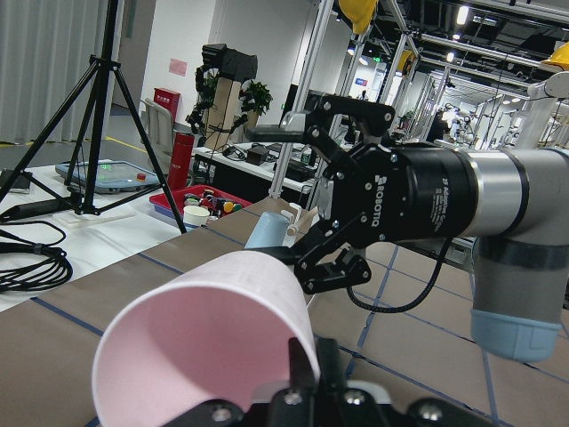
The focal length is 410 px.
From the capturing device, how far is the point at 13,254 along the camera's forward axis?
858 mm

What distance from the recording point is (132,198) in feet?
3.44

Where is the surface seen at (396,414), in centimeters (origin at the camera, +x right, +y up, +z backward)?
(3.0, -5.5, -11.4)

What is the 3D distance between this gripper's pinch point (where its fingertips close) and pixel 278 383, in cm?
1.8

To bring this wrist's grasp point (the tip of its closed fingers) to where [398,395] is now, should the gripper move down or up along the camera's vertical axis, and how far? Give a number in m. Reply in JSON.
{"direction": "down", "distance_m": 0.231}

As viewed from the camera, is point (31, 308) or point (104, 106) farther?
point (104, 106)

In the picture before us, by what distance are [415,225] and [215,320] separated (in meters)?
0.17

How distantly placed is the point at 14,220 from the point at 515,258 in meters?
1.07

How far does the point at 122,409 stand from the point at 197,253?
789 millimetres

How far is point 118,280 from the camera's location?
0.74 metres

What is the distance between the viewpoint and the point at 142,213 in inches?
48.91

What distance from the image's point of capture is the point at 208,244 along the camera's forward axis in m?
0.98

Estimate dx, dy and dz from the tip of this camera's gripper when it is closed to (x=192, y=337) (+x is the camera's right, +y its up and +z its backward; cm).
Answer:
(-5.8, -0.2, -4.1)

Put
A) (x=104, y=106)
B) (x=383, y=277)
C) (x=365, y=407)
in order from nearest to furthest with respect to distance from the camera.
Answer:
1. (x=365, y=407)
2. (x=104, y=106)
3. (x=383, y=277)

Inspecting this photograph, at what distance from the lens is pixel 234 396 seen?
201 mm

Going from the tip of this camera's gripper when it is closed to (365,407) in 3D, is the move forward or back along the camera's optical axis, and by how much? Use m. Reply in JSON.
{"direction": "back", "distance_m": 0.051}

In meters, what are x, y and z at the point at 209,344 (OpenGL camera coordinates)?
(-0.039, -0.065, -0.207)

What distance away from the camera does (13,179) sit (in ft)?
2.82

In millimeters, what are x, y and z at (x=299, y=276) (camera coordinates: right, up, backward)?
(10, -47, -320)

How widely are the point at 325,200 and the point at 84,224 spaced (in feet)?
3.09

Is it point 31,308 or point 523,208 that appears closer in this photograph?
point 523,208

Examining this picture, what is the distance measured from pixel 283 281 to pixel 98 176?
4.283ft

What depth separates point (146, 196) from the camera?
1376 millimetres

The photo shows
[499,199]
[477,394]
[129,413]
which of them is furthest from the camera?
[477,394]

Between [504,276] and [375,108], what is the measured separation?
191 mm

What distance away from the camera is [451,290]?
3.709 feet

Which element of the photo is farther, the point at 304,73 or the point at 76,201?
the point at 304,73
